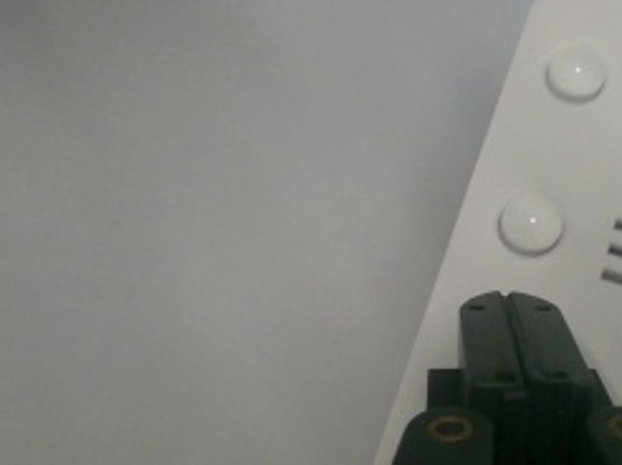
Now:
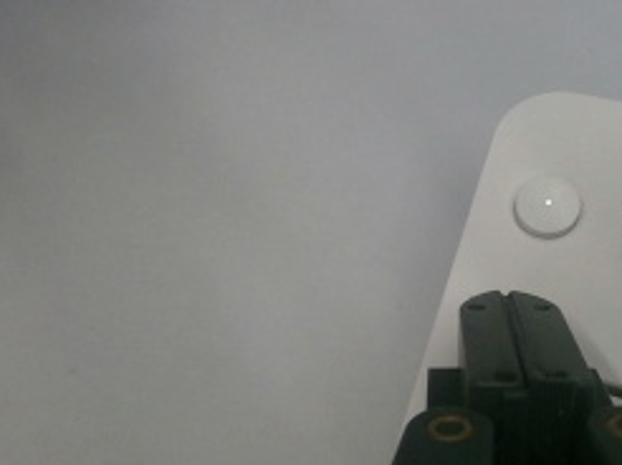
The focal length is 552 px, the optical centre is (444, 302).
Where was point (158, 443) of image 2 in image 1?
[200, 289]
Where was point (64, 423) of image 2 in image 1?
[108, 269]
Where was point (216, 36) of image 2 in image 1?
out of view
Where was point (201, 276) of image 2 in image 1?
[240, 144]
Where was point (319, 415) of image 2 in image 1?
[353, 270]
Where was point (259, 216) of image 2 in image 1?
[295, 92]
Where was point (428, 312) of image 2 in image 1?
[454, 184]
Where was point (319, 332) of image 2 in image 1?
[353, 198]
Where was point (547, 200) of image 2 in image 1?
[576, 69]
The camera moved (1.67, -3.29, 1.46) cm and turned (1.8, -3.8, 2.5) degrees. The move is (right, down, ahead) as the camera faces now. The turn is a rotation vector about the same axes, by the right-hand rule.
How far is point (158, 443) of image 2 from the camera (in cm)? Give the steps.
Same point in image 1: (200, 289)
Lens distortion: small
With the camera's turn undone = (200, 289) rotated by (-1.8, 3.8, -2.5) degrees = (243, 316)
Disparity in y = 316 - 443 = -127 px
Pixels from centre = 316 - 302 = 14 px
Depth = (focal length * move down - pixels from centre * move ahead) / disparity = (552 * (-3.29) - 14 * 1.46) / (-127) = (-1816.08 - 20.44) / (-127) = -1836.52 / (-127) = 14.5 cm
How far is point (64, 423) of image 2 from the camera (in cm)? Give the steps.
Same point in image 1: (108, 269)
Lens distortion: small
With the camera's turn undone = (108, 269) rotated by (-1.8, 3.8, -2.5) degrees = (156, 301)
Disparity in y = 301 - 423 = -122 px
Pixels from centre = 301 - 302 = -1 px
Depth = (focal length * move down - pixels from centre * move ahead) / disparity = (552 * (-3.29) - (-1) * 1.46) / (-122) = (-1816.08 - (-1.46)) / (-122) = -1814.62 / (-122) = 14.9 cm
